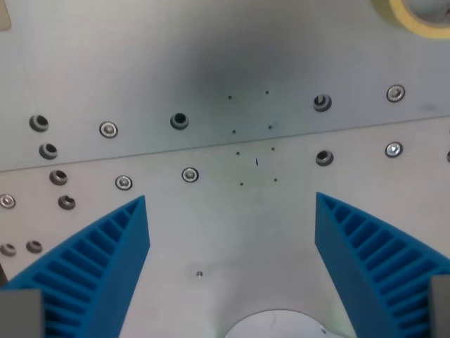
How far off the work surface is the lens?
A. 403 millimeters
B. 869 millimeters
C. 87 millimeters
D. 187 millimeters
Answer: A.
